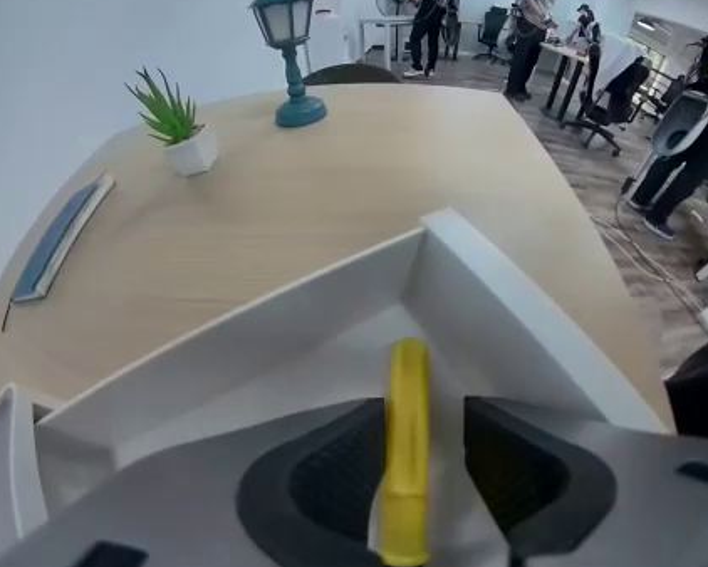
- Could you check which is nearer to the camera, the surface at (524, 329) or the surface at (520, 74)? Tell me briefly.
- The surface at (524, 329) is the nearer one.
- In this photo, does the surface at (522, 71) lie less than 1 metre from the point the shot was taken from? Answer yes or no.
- no
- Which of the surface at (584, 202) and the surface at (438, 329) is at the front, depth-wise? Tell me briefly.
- The surface at (438, 329) is nearer the lens.
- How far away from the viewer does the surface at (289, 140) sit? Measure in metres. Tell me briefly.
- Roughly 0.299 metres from the viewpoint.
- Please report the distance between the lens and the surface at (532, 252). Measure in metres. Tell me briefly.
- Somewhere near 0.160 metres.
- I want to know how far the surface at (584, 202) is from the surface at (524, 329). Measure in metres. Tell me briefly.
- My estimate is 1.990 metres.
